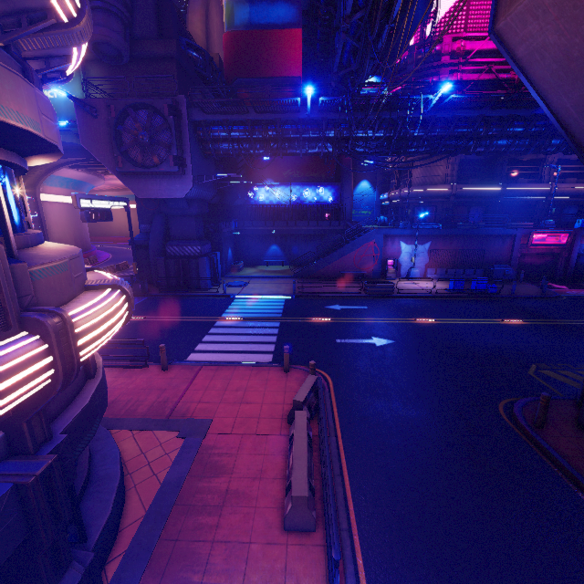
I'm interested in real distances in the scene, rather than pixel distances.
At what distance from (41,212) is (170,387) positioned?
31.9 metres

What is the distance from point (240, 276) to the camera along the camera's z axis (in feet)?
94.2

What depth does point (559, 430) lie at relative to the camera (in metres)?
8.34

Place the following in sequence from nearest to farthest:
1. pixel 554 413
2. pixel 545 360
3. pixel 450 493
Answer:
pixel 450 493
pixel 554 413
pixel 545 360

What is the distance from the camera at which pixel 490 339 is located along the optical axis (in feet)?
48.5

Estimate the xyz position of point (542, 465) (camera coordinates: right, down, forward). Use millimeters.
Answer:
(6346, 4404, 7398)

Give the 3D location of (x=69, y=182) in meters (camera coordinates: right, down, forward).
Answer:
(-26.35, -13.04, 34.62)

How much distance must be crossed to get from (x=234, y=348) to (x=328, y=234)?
74.9 feet

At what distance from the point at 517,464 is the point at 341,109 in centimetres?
1977

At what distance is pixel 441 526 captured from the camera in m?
5.98

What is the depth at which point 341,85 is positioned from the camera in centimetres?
1855

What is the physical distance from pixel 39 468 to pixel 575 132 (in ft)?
45.6

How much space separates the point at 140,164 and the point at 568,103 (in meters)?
20.9

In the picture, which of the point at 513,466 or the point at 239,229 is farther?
the point at 239,229

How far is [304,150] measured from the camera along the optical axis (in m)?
21.6

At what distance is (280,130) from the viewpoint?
2019cm

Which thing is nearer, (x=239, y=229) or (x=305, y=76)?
(x=305, y=76)

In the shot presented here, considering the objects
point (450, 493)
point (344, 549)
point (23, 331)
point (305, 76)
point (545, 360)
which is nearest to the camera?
point (23, 331)

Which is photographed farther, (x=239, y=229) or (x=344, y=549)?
(x=239, y=229)

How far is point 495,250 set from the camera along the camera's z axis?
90.0 ft

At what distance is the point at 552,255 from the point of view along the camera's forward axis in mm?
27953

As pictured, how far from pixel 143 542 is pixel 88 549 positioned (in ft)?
3.32

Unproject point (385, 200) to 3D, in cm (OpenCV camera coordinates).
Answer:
(1343, -1317, 4194)
